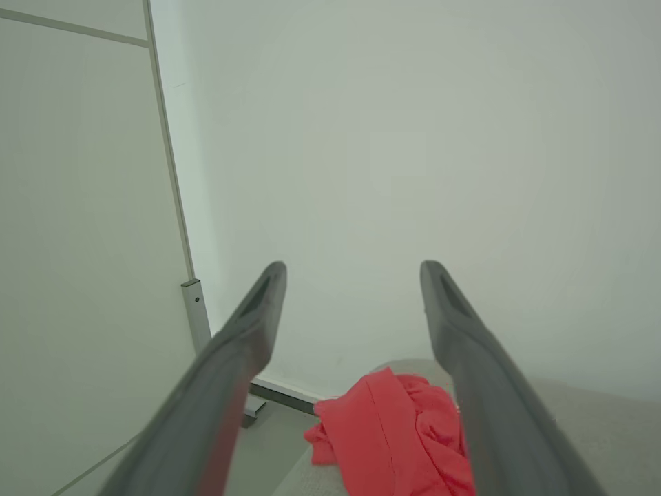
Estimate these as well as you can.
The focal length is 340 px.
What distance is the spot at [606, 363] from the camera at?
19.9 inches

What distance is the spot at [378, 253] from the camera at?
26.6 inches

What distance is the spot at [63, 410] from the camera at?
25.8 inches

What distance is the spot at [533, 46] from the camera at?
19.4 inches

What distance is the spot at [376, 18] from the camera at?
23.6 inches

